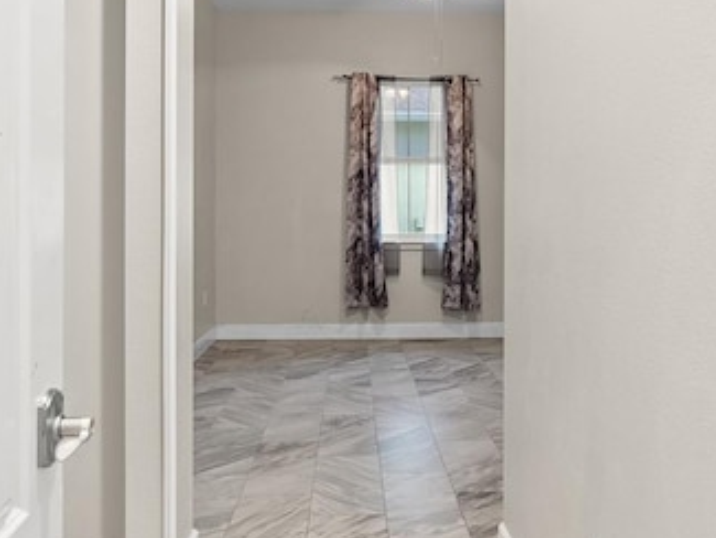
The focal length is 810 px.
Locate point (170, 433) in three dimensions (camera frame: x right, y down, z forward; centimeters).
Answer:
(-48, 42, 217)

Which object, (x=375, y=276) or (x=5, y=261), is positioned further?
(x=375, y=276)

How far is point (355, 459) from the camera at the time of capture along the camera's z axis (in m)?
3.65

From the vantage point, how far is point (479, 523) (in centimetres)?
287

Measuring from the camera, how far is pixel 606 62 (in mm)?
1418

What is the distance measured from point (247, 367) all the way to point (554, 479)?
4141mm

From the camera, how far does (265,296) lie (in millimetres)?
6919

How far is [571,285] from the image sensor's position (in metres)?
1.67

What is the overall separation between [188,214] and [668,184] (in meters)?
1.47

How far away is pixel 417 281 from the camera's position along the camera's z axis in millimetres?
6951

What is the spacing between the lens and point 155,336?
2.14m

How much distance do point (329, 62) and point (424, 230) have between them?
1.64 meters

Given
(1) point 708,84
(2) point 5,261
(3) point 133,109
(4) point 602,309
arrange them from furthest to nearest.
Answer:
1. (3) point 133,109
2. (4) point 602,309
3. (1) point 708,84
4. (2) point 5,261

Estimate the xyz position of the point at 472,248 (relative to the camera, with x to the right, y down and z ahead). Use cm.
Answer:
(96, -18, 679)

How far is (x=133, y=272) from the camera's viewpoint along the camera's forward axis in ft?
6.95

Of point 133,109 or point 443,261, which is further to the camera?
point 443,261

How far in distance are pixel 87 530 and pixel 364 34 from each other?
5203 mm

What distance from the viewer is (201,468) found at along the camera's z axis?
11.6 ft

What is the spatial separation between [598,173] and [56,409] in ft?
3.27

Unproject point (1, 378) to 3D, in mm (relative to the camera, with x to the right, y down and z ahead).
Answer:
(-371, 112, 867)

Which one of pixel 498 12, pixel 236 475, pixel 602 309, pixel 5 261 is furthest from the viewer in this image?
pixel 498 12

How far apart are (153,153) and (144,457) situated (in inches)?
31.1

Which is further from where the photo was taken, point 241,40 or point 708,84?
point 241,40
